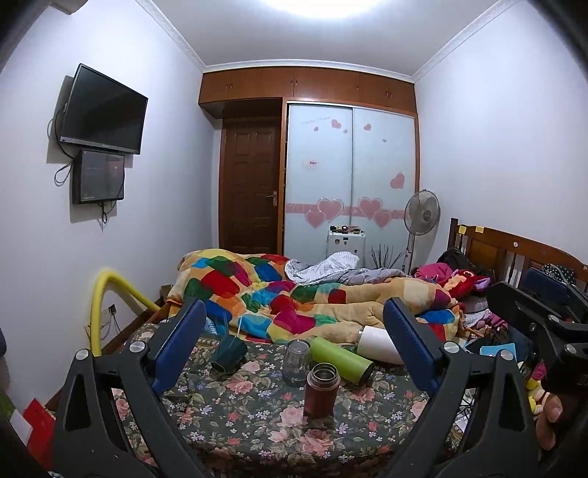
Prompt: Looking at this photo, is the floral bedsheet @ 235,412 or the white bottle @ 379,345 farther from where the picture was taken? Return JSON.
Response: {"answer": "white bottle"}

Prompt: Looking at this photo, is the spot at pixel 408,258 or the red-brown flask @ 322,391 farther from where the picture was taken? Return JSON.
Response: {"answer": "spot at pixel 408,258"}

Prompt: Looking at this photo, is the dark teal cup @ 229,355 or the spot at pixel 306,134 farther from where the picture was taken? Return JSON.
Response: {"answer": "spot at pixel 306,134"}

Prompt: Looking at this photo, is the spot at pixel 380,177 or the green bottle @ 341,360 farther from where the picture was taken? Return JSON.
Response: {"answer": "spot at pixel 380,177"}

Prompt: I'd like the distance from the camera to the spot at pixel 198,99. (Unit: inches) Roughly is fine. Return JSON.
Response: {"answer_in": 84}

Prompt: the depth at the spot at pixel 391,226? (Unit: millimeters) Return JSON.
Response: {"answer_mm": 2370}

